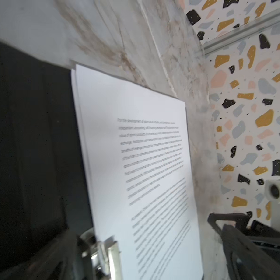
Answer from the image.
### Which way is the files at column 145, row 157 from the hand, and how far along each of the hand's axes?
Left 0.001 m, up 0.001 m and forward 0.086 m

